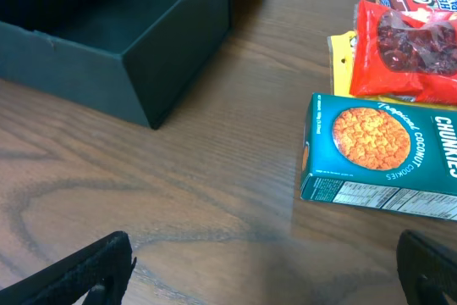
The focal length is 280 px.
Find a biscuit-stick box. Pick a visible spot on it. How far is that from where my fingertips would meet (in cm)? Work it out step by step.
Where the fingertips would meet: at (259, 252), depth ≈ 9.5 cm
Biscuit-stick box: at (408, 159), depth ≈ 18.7 cm
Forward = object depth − fingertip depth = 18.7 − 9.5 = 9.2 cm
Right of the fingertips ≈ 10.2 cm
Down from the fingertips ≈ -2.9 cm
Total distance = √(forward² + right² + down²) = √(9.2² + 10.2² + (-2.9)²) = 14.0 cm
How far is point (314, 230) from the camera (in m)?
0.203
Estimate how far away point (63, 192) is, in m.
0.214
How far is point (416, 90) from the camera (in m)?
0.235
